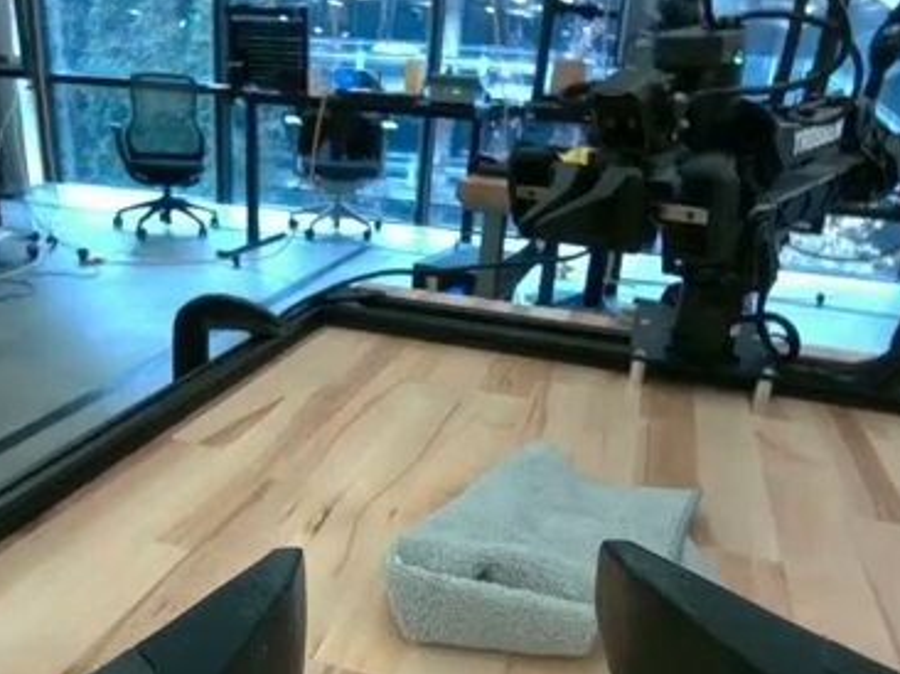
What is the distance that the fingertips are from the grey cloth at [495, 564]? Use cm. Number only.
26.6
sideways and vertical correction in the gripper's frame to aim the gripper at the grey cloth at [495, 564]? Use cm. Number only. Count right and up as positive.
(4.5, -12.4)
